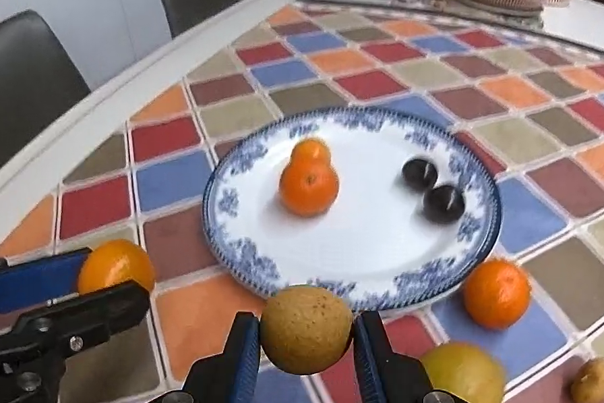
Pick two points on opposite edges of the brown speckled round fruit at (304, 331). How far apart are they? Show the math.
Actual size: about 2.7 cm
Edges: (297, 375), (312, 286)
Apparent size = sqrt((312 - 297)^2 + (375 - 286)^2) = 90 px
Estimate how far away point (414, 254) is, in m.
0.26
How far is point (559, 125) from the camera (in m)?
0.37
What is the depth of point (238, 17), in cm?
66.8
